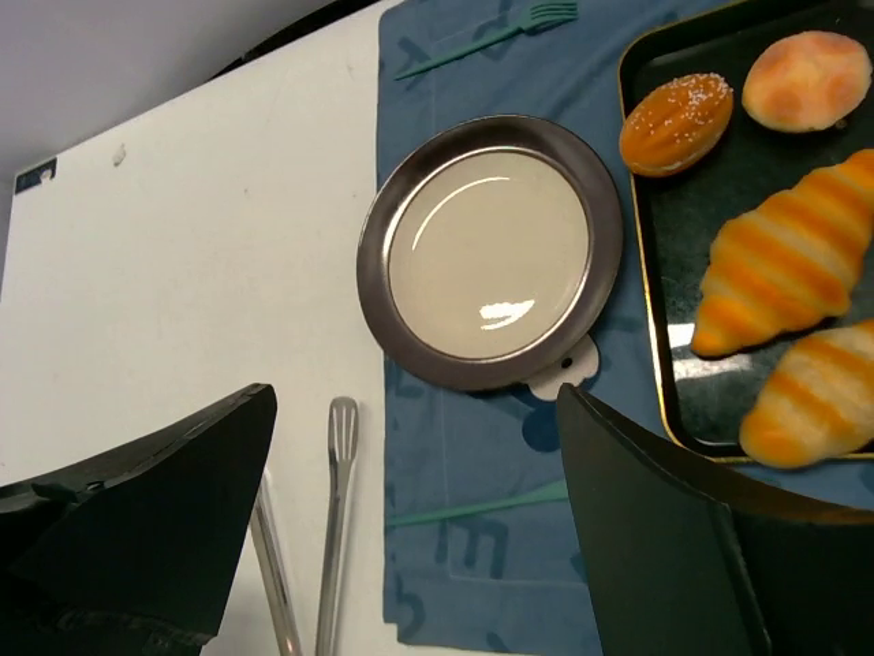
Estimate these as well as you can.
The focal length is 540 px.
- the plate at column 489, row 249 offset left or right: 4.7 cm to the right
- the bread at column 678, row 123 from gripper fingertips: 30.1 cm
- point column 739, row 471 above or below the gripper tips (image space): below
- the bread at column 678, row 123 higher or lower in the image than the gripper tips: higher
